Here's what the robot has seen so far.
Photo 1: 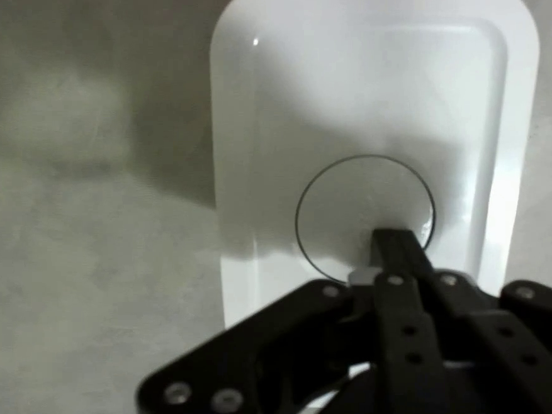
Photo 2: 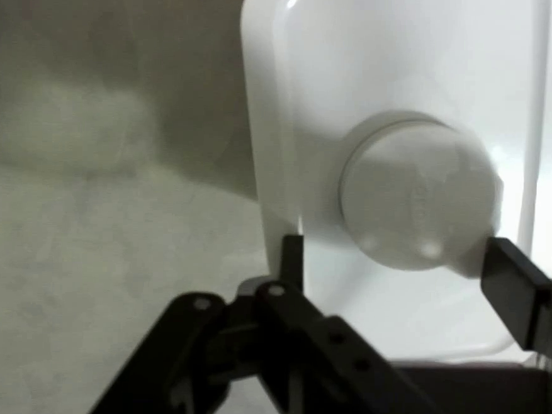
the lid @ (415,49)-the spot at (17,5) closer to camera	lid @ (415,49)
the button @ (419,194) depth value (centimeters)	15.3
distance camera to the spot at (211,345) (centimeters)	10.9
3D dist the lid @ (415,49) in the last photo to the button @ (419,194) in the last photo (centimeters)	4.8
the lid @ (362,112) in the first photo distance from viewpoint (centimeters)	16.5
